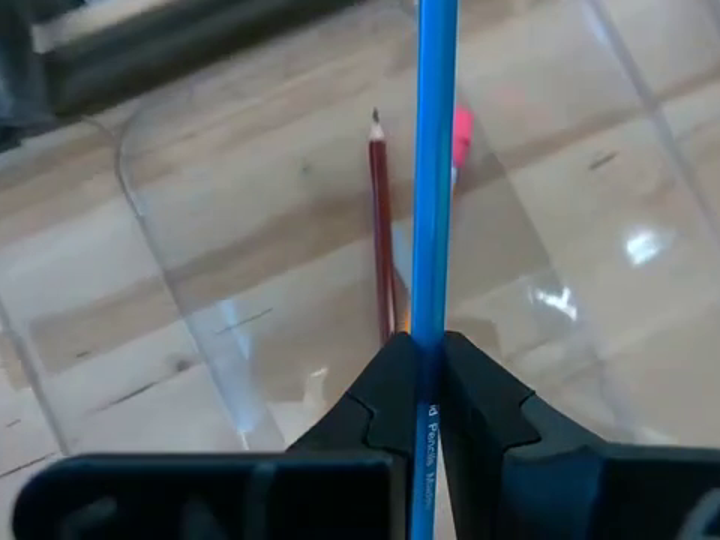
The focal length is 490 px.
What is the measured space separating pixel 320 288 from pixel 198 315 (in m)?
0.05

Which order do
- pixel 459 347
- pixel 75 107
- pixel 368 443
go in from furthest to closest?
1. pixel 75 107
2. pixel 459 347
3. pixel 368 443

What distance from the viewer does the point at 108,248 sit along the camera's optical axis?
0.21 m

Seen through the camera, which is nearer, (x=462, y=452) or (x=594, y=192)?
(x=462, y=452)

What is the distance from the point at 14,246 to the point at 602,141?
0.840ft

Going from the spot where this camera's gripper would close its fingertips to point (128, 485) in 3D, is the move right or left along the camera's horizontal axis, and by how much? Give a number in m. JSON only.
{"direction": "left", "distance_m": 0.032}

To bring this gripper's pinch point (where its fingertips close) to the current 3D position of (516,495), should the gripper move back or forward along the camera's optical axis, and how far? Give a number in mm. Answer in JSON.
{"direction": "back", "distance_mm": 53}

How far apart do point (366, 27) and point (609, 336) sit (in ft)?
0.56

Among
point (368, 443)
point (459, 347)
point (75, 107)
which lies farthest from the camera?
point (75, 107)

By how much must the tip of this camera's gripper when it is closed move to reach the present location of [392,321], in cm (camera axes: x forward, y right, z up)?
(9.4, -0.2, -0.2)

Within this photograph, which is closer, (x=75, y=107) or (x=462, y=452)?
(x=462, y=452)

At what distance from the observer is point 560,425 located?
6.5cm

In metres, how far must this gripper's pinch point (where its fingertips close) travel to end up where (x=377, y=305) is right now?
0.10

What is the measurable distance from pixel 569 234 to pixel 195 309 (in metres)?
0.16

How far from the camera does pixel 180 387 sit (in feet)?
0.67

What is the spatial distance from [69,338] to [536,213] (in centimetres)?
20.4

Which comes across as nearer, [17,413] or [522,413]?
[522,413]

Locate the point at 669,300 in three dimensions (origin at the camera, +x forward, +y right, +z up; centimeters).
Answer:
(20.2, 13.4, -1.3)

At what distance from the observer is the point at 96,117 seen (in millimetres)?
211

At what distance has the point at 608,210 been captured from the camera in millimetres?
205

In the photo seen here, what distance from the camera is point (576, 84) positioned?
21.0cm

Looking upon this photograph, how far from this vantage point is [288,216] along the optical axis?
0.21 metres

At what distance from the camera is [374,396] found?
7.4cm

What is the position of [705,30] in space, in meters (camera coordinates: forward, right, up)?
(0.210, 0.156, 0.108)

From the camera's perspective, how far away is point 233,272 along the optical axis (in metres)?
0.21

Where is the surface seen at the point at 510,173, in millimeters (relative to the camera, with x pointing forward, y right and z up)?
(207, 65, 42)

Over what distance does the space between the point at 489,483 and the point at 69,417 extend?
7.81 inches
